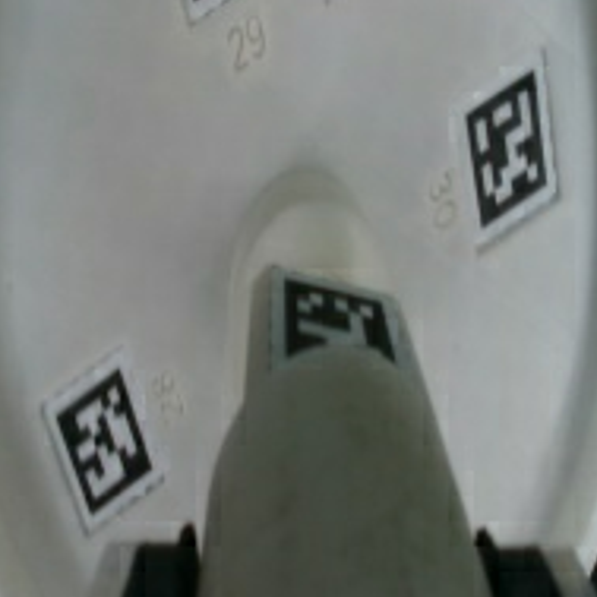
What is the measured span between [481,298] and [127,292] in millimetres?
103

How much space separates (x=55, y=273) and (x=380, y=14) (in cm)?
9.7

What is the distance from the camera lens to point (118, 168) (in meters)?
0.14

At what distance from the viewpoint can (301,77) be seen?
13.5 centimetres

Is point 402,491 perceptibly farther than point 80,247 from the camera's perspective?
No

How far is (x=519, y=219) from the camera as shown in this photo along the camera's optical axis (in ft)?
0.48

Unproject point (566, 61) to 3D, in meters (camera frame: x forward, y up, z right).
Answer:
(0.140, 0.037, 0.075)

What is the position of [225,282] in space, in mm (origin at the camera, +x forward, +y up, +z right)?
(142, 3, -21)

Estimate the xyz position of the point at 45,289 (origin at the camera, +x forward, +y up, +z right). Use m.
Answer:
(0.138, 0.001, -0.069)

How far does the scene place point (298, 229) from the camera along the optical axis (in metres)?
0.14

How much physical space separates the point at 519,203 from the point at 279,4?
76 millimetres

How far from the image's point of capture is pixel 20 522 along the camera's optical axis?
145 mm

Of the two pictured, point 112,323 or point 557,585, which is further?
point 112,323

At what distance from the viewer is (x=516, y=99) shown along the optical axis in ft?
0.46

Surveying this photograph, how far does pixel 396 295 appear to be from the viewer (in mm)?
148

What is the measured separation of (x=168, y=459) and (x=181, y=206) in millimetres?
44

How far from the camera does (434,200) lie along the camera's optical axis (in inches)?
5.66

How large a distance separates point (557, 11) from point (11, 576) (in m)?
0.18

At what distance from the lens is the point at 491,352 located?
0.15m

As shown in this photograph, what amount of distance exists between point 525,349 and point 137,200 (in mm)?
118

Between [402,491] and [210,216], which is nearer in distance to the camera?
[402,491]
